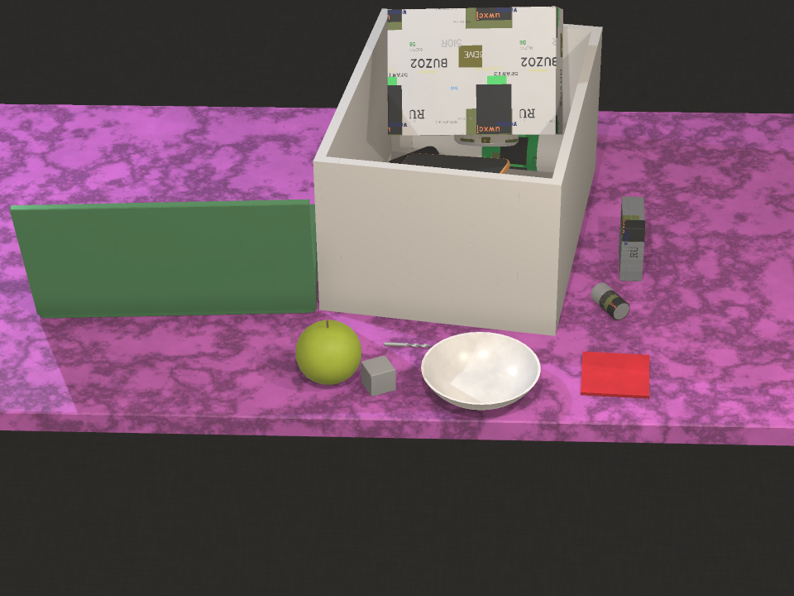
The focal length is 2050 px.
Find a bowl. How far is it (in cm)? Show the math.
Location: (480, 370)
Opposite edges: (422, 371), (539, 371)
Apparent size = 539 - 422 = 117 px
True size ≈ 13.9 cm
Depth = focal length × true size / apparent size = 2050 × 13.9 / 117 = 243.5 cm
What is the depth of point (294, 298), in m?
2.551
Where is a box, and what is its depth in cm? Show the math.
Location: (631, 238)
Opposite edges: (629, 281), (634, 197)
Apparent size = √((634 - 629)² + (281 - 197)²) = 84 px
True size ≈ 10.8 cm
Depth = focal length × true size / apparent size = 2050 × 10.8 / 84 = 263.6 cm
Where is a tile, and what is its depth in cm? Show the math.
Location: (615, 375)
Opposite edges: (581, 373), (649, 376)
Apparent size = √((649 - 581)² + (376 - 373)²) = 68 px
True size ≈ 8.1 cm
Depth = focal length × true size / apparent size = 2050 × 8.1 / 68 = 244.2 cm
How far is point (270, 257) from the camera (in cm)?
248.0
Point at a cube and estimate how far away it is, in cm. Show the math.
Location: (378, 376)
Opposite edges: (373, 359), (382, 392)
Apparent size = √((382 - 373)² + (392 - 359)²) = 34 px
True size ≈ 4.1 cm
Depth = focal length × true size / apparent size = 2050 × 4.1 / 34 = 247.2 cm
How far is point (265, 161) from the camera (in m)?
2.875
